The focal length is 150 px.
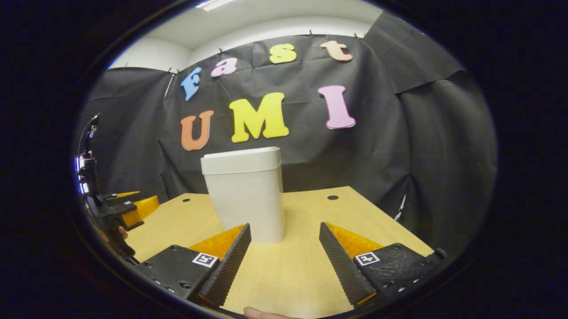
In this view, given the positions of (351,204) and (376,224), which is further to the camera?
(351,204)

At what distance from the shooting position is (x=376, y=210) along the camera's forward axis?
43.8 centimetres

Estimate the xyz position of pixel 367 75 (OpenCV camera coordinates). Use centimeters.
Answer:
(52.0, -64.0, 62.3)

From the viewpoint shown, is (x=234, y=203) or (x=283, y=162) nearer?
(x=234, y=203)

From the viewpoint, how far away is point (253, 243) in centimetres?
35.2

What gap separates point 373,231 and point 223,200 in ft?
1.46

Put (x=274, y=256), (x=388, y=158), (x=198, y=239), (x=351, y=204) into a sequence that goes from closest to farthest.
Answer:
(x=274, y=256) < (x=198, y=239) < (x=351, y=204) < (x=388, y=158)

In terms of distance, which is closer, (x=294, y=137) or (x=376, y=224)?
(x=376, y=224)

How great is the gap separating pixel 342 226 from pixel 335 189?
38.0 centimetres

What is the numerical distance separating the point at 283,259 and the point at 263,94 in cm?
91.8

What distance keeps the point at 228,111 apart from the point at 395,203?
52.68 inches

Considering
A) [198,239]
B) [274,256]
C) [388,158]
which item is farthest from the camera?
[388,158]

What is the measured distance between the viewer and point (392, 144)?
0.67 m

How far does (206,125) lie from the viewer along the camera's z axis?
0.83m

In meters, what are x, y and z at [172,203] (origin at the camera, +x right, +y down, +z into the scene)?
(-0.727, 0.291, 0.653)

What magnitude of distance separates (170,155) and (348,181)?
4.231 feet

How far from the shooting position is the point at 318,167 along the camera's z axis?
0.77 meters

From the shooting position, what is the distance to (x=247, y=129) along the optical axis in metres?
0.81

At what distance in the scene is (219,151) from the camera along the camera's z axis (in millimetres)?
839

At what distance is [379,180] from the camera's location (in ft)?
2.36

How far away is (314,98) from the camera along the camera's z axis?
0.73 metres

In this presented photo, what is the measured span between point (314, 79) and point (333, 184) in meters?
0.74

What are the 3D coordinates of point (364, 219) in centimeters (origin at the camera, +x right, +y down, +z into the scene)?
(27.1, 22.1, 40.2)
